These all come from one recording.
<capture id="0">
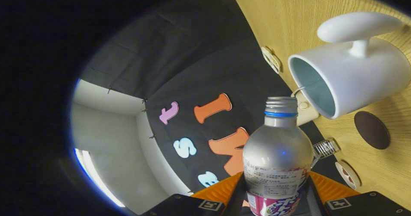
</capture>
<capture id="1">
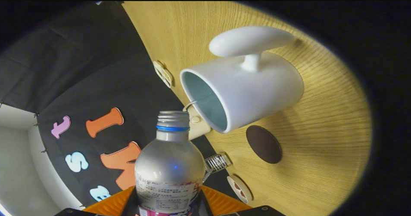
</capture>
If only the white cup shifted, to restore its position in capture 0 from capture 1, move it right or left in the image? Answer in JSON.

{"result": "right"}

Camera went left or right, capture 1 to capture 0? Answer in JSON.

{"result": "left"}

